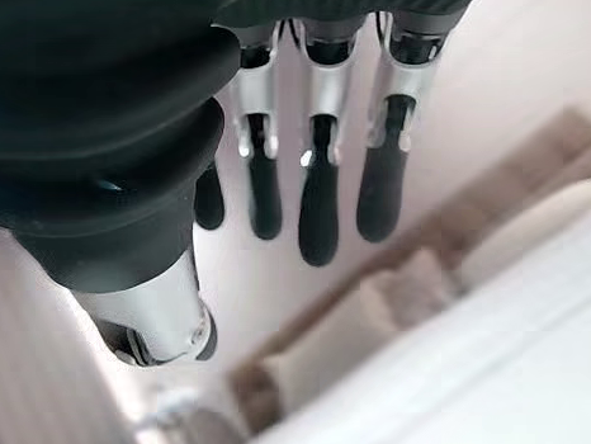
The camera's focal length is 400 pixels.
- Depth of the point at (149,170) from the viewer, in centimetres?
- 7.8 centimeters
- In terms of distance from the camera, does the point at (20,136) exceed the point at (386,78)? Return a boolean.
- false
- Of the point at (64,227) and the point at (266,149), is the latter farther from the camera? Return a boolean.
- true
- what is distance of the point at (185,289) to the camera
Report lengths in centimetres.
- 11.8 centimeters
- is the camera less than 4 centimeters away from the point at (192,209)
Return a boolean.
- false
- What's the 3D distance the point at (64,227) to the point at (386,78), in centimetres?
- 11.3 centimeters
- what is distance between the point at (192,209) and the point at (20,136)
Report lengths in centimetres.
- 4.6 centimeters
